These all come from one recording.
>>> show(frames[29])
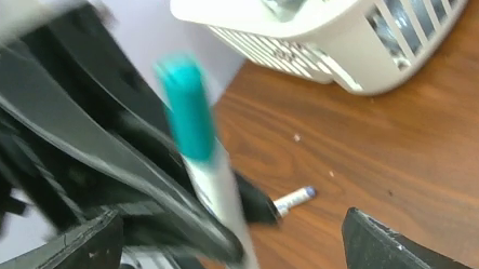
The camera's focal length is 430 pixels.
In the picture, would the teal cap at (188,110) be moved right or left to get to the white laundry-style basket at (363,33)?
Right
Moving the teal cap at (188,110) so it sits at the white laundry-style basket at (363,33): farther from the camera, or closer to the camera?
Farther
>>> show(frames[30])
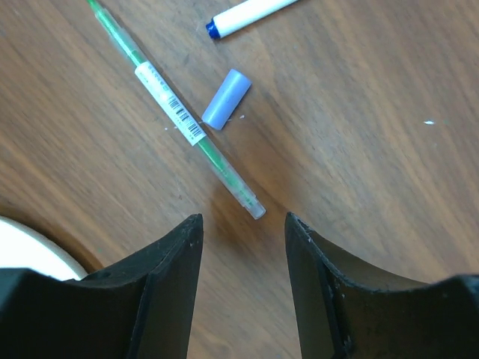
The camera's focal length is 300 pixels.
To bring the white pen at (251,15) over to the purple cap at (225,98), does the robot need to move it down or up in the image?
Down
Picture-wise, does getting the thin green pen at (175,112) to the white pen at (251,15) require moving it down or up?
Up
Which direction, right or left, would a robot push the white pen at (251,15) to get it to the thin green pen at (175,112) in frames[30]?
Left
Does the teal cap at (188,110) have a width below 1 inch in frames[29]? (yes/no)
Yes
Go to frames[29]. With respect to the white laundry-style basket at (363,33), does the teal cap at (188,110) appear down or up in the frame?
Down
